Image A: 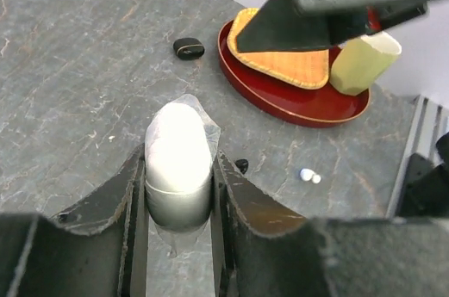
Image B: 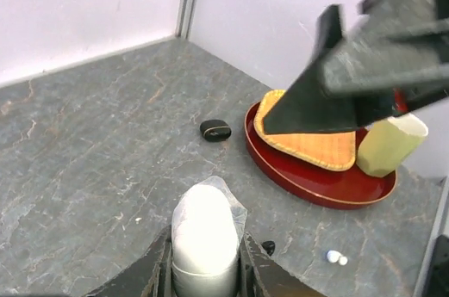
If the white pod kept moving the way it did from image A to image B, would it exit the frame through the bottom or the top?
the bottom
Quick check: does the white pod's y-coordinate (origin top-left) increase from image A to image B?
yes
